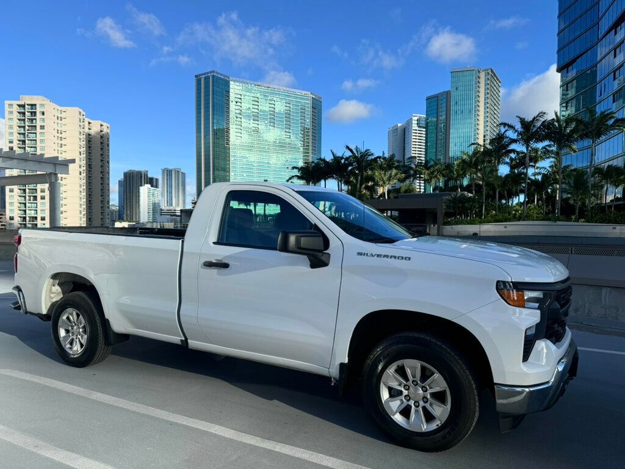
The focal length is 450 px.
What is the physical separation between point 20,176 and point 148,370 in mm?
25092

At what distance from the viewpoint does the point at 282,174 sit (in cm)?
6850

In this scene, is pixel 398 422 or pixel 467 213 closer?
pixel 398 422

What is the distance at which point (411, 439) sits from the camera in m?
3.20

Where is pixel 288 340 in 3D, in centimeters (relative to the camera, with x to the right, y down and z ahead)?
(-19, 85, 358)

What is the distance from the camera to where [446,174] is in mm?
66750

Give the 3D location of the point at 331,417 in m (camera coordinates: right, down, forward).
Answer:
(0.16, 1.55, 3.79)

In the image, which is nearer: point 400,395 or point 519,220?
point 400,395

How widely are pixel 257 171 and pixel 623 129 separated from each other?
48.6 meters

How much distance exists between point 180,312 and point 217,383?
945 millimetres

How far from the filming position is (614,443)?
3.38 meters

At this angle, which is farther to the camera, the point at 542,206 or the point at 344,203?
the point at 542,206

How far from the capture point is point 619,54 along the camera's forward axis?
2416 inches

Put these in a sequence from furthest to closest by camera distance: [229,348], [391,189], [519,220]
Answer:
[391,189] > [519,220] > [229,348]

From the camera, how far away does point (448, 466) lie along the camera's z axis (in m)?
3.06

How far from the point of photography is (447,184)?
75938 millimetres

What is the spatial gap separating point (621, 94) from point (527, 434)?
7071 cm

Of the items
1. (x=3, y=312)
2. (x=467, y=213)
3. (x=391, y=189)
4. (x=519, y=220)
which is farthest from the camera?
(x=391, y=189)

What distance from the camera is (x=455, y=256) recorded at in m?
3.09

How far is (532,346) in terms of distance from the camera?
2.90 metres

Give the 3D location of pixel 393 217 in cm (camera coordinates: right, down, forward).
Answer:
(992, -204, 5447)

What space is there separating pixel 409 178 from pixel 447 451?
248 feet

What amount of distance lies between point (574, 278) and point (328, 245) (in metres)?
6.42
